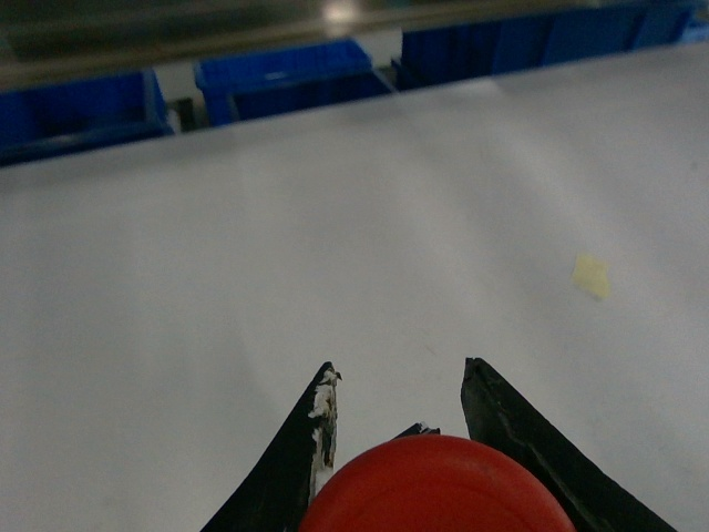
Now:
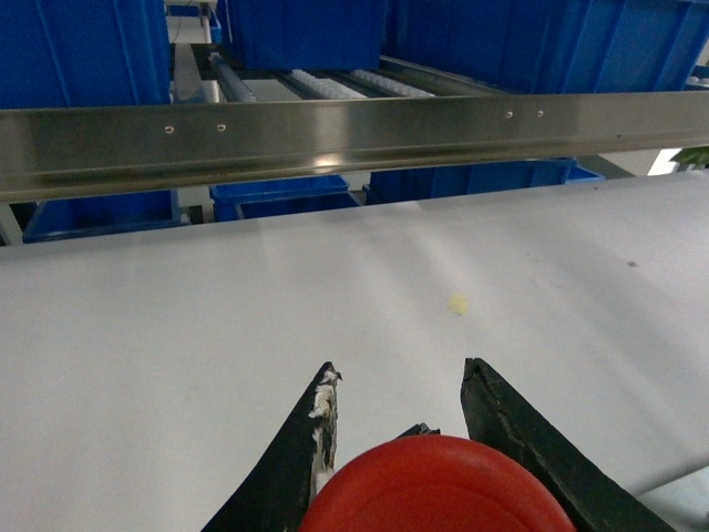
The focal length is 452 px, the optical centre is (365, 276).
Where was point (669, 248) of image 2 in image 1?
out of view
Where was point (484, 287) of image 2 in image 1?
[630, 238]
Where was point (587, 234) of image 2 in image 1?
out of view
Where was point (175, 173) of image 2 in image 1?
[49, 46]
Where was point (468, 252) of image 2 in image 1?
[590, 169]
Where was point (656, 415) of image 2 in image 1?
out of view
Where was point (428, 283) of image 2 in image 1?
[530, 234]
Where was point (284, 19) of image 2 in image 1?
out of view
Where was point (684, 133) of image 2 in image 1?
out of view
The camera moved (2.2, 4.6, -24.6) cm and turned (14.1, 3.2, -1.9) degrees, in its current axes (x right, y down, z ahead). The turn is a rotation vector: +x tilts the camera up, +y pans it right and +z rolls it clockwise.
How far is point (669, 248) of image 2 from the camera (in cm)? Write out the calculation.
In image 1: out of view, so can't triangulate
Depth by eye ~ 70.2 cm
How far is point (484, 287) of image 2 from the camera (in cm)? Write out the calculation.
In image 1: (630, 238)
Lens distortion: small
Corrected for the turn = (630, 238) rotated by (-14.1, -3.2, 1.9) degrees = (599, 358)
Disparity in x = 599 - 484 = 115 px
Pixels from centre = 599 - 365 = 234 px
Depth = (focal length * move right - pixels from centre * move ahead) / disparity = (452 * 2.2 - 234 * (-24.6)) / 115 = (994.4 - (-5756.4)) / 115 = 6750.8 / 115 = 58.7 cm
